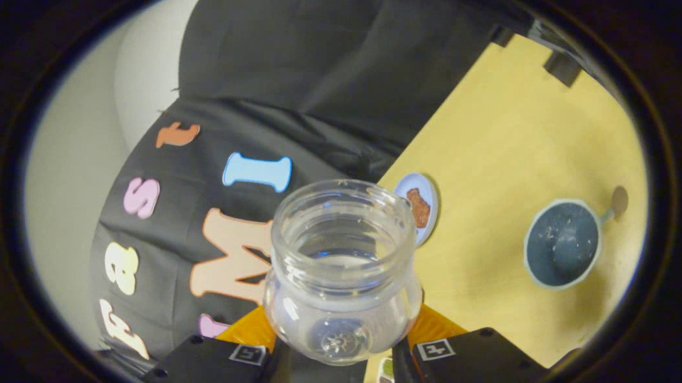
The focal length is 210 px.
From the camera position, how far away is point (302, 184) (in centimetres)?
86.2

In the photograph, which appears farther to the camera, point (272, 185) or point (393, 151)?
point (393, 151)

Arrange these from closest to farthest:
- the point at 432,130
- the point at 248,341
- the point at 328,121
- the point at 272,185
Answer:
the point at 248,341 → the point at 432,130 → the point at 272,185 → the point at 328,121

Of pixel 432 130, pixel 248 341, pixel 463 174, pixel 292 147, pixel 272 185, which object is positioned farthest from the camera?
pixel 292 147

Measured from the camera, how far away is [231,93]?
3.586ft

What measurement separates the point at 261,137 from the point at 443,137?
0.838 m

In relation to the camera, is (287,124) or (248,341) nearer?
(248,341)

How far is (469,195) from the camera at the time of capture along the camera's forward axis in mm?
352

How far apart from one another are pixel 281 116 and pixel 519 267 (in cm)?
123.3

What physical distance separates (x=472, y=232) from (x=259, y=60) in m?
1.252

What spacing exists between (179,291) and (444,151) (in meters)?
0.986

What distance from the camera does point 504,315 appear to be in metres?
0.172

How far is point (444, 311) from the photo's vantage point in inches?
11.20

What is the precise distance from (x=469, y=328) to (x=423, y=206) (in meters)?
0.310

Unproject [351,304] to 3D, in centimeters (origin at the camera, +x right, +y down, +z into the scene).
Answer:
(0.4, 5.4, 7.7)

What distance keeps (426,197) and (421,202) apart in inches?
0.68

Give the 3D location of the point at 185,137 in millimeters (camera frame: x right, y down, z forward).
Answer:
(-875, -379, 938)

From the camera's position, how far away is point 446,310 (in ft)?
0.923

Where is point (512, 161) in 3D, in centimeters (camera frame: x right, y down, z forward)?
(28.4, -6.6, 26.8)

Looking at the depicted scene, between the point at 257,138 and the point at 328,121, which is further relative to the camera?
the point at 328,121

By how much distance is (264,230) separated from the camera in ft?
2.356

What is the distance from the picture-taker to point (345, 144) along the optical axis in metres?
1.035

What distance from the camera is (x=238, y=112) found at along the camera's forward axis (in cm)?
108.1
